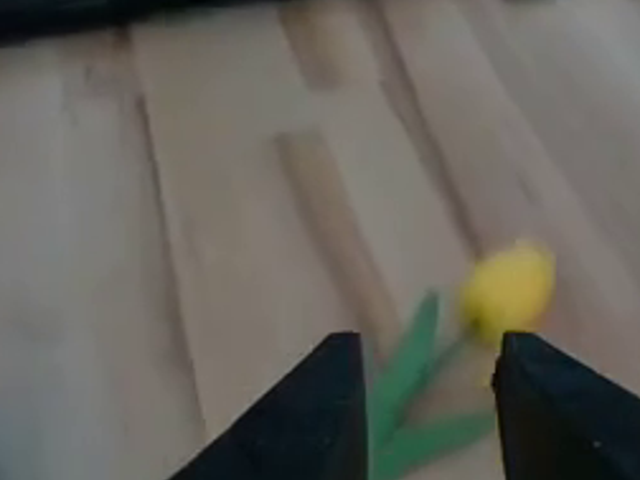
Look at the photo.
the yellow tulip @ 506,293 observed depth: 34.8 cm
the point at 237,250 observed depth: 40.1 cm
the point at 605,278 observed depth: 38.0 cm
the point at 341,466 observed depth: 7.6 cm
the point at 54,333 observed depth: 37.4 cm
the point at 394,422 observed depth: 33.6 cm
